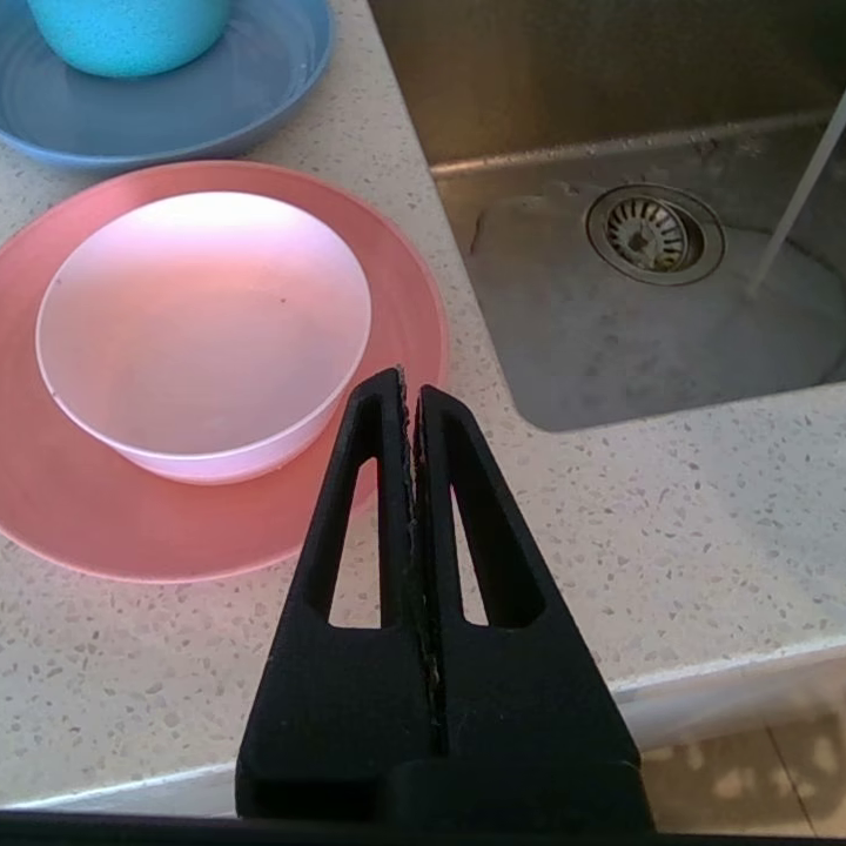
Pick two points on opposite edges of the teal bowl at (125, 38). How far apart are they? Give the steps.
Physical span ≈ 9.1 cm
Edges: (44, 38), (219, 38)
Span in pixels = 219 - 44 = 175 px
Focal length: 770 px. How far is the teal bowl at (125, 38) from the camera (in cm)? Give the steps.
Depth = focal length · physical span / span in pixels = 770 · 9.1 / 175 = 40.0 cm
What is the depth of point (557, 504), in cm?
30.4
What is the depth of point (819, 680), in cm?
31.2
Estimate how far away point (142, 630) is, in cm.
28.6
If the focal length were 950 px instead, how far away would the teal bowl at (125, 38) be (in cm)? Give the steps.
Depth = focal length · physical span / span in pixels = 950 · 9.1 / 175 = 49.4 cm
